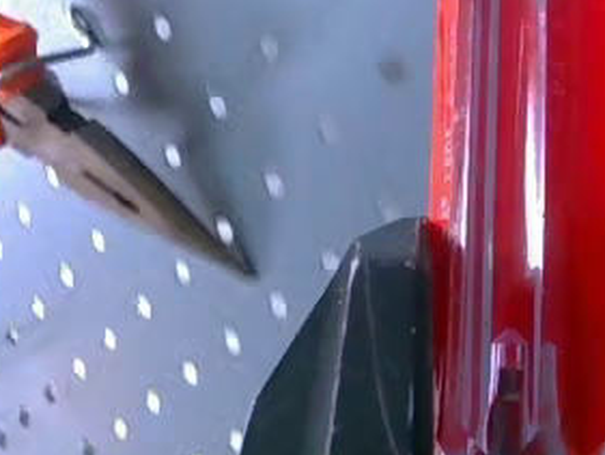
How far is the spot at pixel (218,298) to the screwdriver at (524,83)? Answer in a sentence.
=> distance from the spot at pixel (218,298) to the screwdriver at (524,83) is roughly 15.3 centimetres
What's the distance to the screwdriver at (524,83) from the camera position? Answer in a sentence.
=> The photo places the screwdriver at (524,83) at a depth of 10.0 centimetres.
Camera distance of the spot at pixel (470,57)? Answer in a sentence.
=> Measured from the camera, the spot at pixel (470,57) is 10.4 centimetres away.
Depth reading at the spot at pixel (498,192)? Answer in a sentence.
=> Measured from the camera, the spot at pixel (498,192) is 9.9 centimetres away.
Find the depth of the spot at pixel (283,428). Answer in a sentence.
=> Measured from the camera, the spot at pixel (283,428) is 7.1 centimetres away.
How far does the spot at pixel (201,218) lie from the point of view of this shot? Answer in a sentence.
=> The spot at pixel (201,218) is at a depth of 23.4 centimetres.
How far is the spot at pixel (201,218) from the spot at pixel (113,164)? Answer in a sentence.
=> A straight line from the spot at pixel (201,218) to the spot at pixel (113,164) would be 2.6 centimetres long.
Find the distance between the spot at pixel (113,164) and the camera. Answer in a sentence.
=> The camera depth at the spot at pixel (113,164) is 22.6 centimetres.
